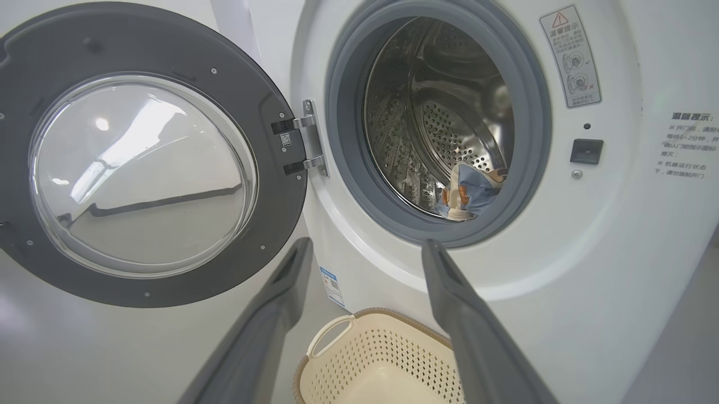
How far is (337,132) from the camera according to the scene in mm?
469

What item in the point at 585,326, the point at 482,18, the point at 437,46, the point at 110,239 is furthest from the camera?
the point at 437,46

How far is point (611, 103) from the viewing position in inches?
8.43

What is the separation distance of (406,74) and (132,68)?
0.560 meters

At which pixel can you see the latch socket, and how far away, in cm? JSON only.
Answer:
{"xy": [585, 150], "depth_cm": 24.1}

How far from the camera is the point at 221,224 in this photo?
0.476 meters

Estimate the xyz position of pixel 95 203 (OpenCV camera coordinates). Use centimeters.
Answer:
(-36.2, -2.6, 37.4)

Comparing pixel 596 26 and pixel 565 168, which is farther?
pixel 565 168

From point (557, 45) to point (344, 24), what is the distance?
0.864ft

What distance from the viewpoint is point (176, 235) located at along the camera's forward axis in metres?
0.449

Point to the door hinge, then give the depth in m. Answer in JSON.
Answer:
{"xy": [314, 142], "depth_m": 0.513}

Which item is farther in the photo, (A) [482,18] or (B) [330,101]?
(B) [330,101]

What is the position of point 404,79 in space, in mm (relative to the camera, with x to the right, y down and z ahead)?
(122, -363, 691)

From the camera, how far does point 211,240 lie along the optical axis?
481 millimetres

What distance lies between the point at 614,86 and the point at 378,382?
591mm

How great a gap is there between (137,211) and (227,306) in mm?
521

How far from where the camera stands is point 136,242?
42.5 centimetres

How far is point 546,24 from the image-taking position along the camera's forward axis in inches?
8.77

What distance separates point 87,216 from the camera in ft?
1.233
